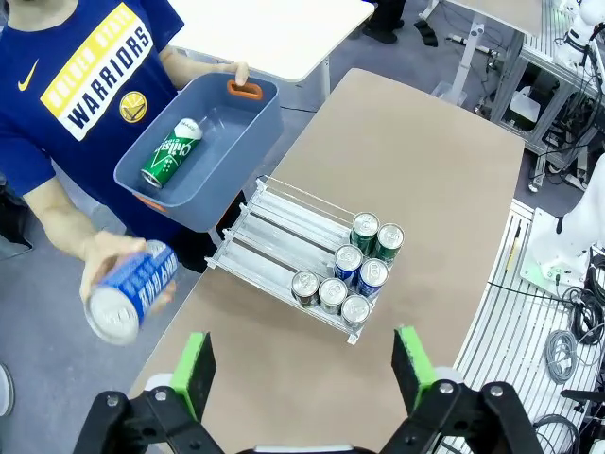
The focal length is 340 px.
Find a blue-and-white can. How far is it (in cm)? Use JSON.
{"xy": [347, 257], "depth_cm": 61.4}
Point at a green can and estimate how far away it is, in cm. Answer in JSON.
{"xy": [183, 139], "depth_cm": 59.3}
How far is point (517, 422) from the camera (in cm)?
8.4
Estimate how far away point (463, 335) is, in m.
0.669
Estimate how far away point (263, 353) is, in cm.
69.3
